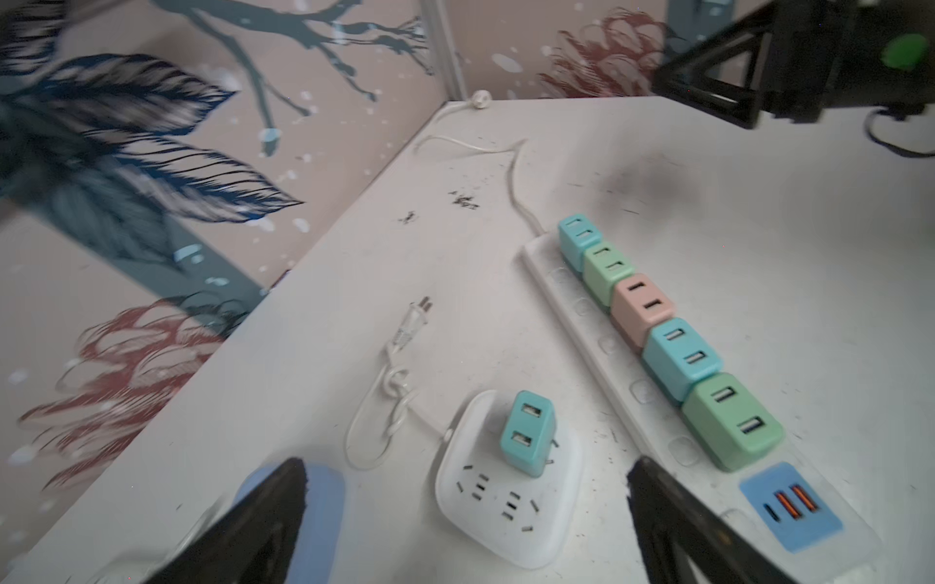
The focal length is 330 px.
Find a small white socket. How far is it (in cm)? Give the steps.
Position in the image: (506, 527)
Edges: (443, 457), (575, 501)
Span in pixels = sqrt((575 - 443)^2 + (501 - 457)^2) = 139 px
Actual span: about 10.9 cm
Distance = focal length * actual span / span in pixels = 330 * 10.9 / 139 = 25.9 cm
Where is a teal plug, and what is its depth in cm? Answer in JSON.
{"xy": [526, 436], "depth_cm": 21.2}
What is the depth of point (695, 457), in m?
0.216
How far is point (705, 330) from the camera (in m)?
0.293
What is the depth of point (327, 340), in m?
0.422
